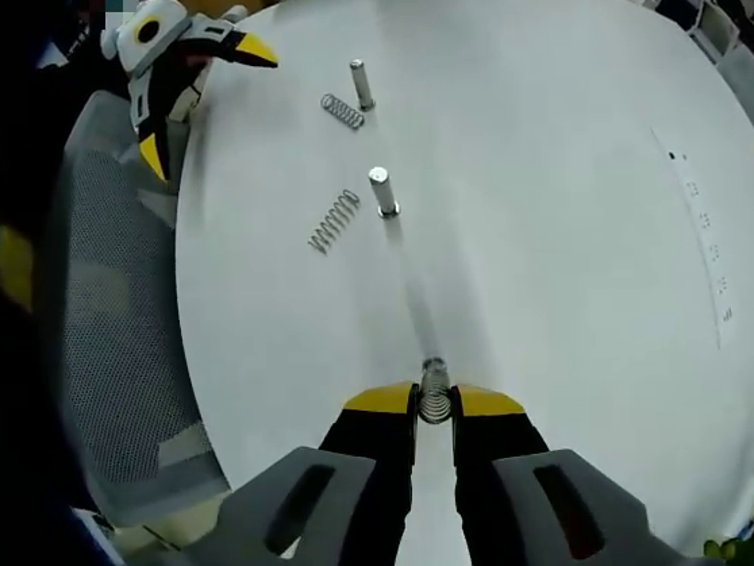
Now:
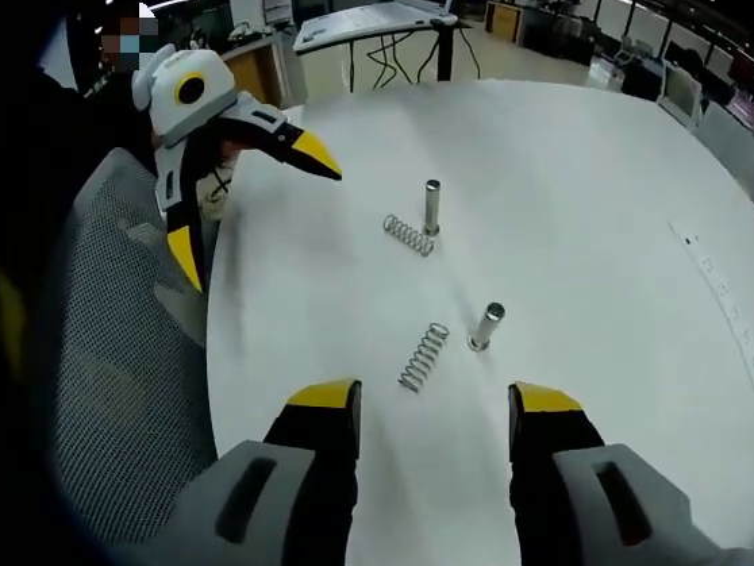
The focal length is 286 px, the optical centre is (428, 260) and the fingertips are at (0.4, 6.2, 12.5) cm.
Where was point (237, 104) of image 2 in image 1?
[192, 26]
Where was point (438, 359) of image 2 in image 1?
[348, 224]
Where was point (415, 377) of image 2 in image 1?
[324, 239]
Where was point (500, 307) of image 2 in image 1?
[385, 169]
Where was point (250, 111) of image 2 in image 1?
[203, 29]
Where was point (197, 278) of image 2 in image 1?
[162, 170]
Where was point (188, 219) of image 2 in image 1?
[155, 127]
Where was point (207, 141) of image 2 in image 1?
[171, 62]
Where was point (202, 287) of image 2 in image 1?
[165, 176]
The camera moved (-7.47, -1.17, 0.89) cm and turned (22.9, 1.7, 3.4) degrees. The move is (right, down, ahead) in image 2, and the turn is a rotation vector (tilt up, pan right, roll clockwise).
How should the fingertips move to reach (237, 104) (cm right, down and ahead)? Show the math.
Match in image 1: (192, 26)
Lens distortion: too large to triangulate
Estimated depth ≈ 17.6 cm
Right of the camera ≈ -16.3 cm
Down from the camera ≈ -13.3 cm
Offset = (right, down, depth) − fingertips = (-16.3, -13.3, 17.6) − (0.4, 6.2, 12.5) = (-16.7, -19.5, 5.1) cm
Would closing now pinch that exact spot? no
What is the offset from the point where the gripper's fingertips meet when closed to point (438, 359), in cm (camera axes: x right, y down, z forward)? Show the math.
Match in image 1: (348, 224)
Lens distortion: small
With the camera's turn undone = (348, 224) rotated by (-22.9, -1.7, -3.4) degrees = (337, 346)
Parallax in x = 337 − 438 = -101 px
Pixels from centre = 337 − 428 = -91 px
Depth = (focal length × move right − pixels from centre × move ahead) / parallax = (286 × (-7.47) − (-91) × 0.89) / (-101) = (-2136.42 − (-80.99)) / (-101) = -2055.43 / (-101) = 20.4 cm
Right of the camera ≈ 0.7 cm
Down from the camera ≈ 7.4 cm
Offset = (right, down, depth) − fingertips = (0.7, 7.4, 20.4) − (0.4, 6.2, 12.5) = (0.3, 1.2, 7.9) cm
Would closing now pinch that exact spot? no
